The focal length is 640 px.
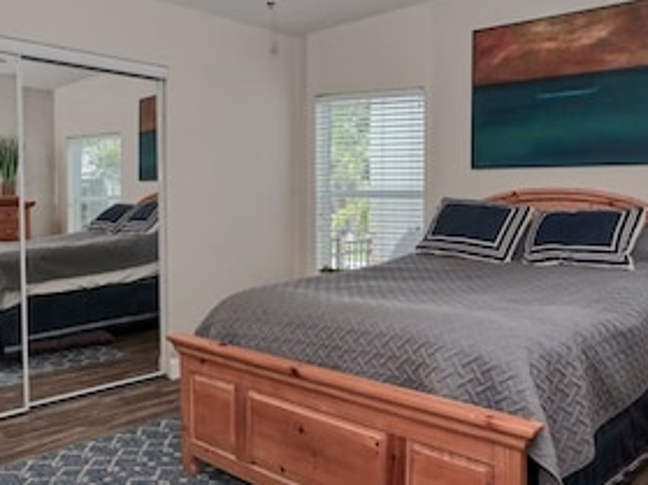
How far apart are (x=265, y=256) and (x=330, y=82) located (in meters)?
1.46

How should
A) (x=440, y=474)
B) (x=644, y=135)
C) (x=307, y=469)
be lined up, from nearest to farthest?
(x=440, y=474) < (x=307, y=469) < (x=644, y=135)

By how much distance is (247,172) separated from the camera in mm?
4834

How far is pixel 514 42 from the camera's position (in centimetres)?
405

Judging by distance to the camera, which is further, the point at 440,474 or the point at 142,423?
the point at 142,423

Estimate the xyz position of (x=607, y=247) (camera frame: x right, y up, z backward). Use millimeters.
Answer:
(1494, -20, -3284)

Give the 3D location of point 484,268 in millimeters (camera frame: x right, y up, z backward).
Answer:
(879, -134, -3437)

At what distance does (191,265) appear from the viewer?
177 inches

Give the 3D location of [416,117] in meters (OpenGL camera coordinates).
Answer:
(0.70, 0.93, -4.67)

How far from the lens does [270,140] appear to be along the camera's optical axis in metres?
5.00

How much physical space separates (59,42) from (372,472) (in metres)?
2.99

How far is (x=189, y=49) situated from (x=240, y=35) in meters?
0.49

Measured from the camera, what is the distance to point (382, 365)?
214 centimetres

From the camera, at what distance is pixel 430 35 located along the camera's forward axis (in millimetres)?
4514

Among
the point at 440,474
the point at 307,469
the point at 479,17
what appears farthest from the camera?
the point at 479,17

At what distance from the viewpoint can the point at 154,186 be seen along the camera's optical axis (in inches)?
166

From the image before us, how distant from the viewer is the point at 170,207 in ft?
14.2

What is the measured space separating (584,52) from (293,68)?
2308 millimetres

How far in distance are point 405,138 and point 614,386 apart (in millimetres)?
2869

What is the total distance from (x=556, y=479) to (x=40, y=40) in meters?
3.41

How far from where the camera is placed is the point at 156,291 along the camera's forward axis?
4.37 meters

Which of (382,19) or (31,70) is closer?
(31,70)
